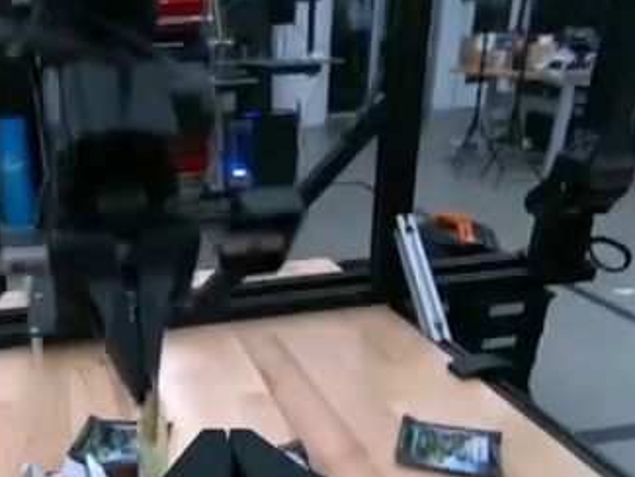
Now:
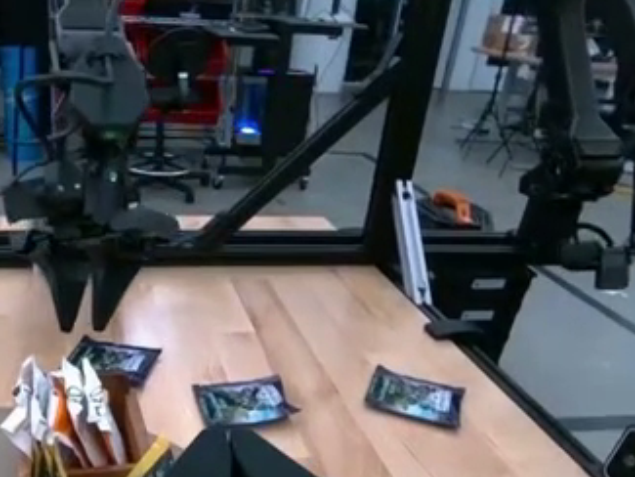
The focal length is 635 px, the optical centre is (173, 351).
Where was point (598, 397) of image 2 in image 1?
[630, 403]
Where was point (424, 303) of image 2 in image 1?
[444, 340]
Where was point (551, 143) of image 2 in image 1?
[553, 160]
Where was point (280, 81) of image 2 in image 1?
[265, 121]
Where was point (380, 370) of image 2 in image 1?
[407, 420]
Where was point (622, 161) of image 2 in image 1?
[632, 174]
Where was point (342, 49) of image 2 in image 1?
[322, 84]
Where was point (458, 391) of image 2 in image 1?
[495, 436]
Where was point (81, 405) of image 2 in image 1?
out of view
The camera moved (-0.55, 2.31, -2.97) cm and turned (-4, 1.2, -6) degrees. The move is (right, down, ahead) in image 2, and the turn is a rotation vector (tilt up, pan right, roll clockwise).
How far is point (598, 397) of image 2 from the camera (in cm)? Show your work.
Match in image 1: (630, 403)
Lens distortion: too large to triangulate
Depth ≈ 215.2 cm
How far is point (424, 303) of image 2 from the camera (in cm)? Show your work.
Match in image 1: (444, 340)
Lens distortion: small
Without the rotation = (444, 340) rotated by (4, -1.2, 6) degrees = (431, 323)
Parallax in y = 323 − 303 = 20 px
Pixels from centre = 323 − 351 = -28 px
Depth = (focal length × move down − pixels from centre × move ahead) ÷ parallax = (635 × 2.31 − (-28) × (-2.97)) ÷ 20 = (1466.85 − 83.16) ÷ 20 = 1383.69 ÷ 20 = 69.2 cm
